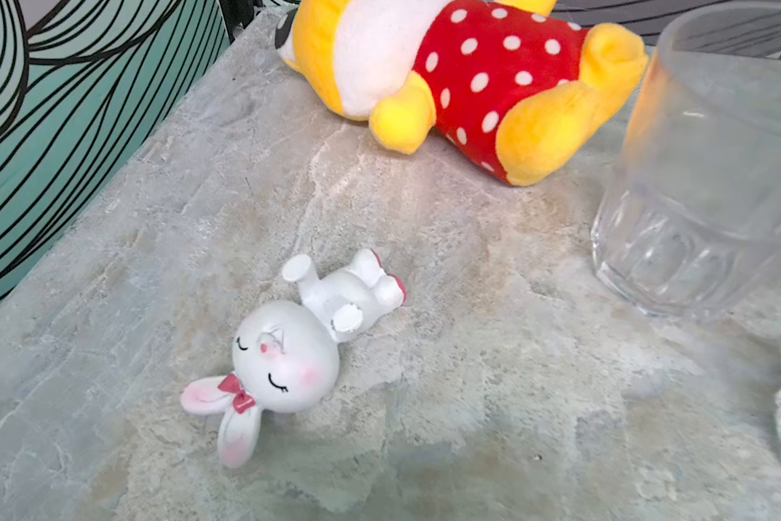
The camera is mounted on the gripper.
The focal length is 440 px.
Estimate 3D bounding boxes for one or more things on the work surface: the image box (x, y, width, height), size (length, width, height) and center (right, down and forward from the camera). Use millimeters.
1. white bunny figurine: [181, 249, 225, 219], [92, 36, 40], [-32, 32, 167] mm

